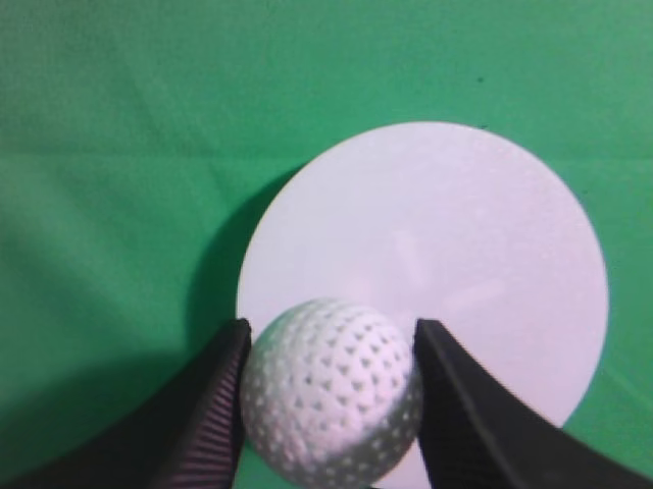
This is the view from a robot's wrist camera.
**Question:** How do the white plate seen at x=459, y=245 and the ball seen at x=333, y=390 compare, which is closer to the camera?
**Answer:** Looks like the ball.

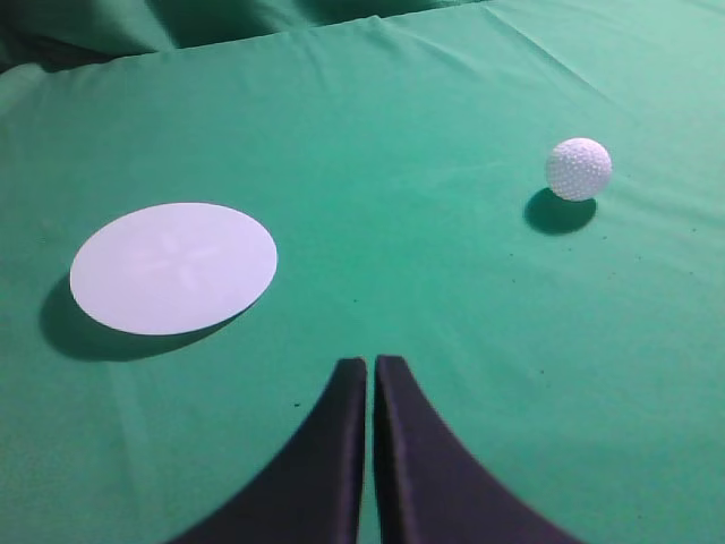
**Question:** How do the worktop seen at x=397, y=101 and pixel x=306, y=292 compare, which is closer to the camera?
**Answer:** Looks like pixel x=306, y=292.

